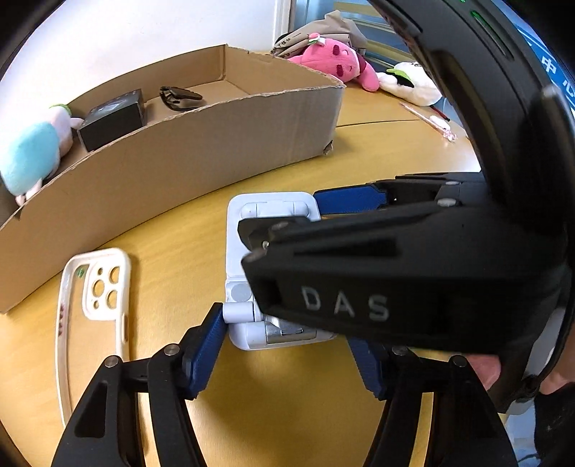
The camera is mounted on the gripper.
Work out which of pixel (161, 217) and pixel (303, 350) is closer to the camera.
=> pixel (303, 350)
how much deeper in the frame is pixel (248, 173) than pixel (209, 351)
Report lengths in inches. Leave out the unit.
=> 4.1
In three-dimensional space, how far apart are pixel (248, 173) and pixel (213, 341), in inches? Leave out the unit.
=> 5.7
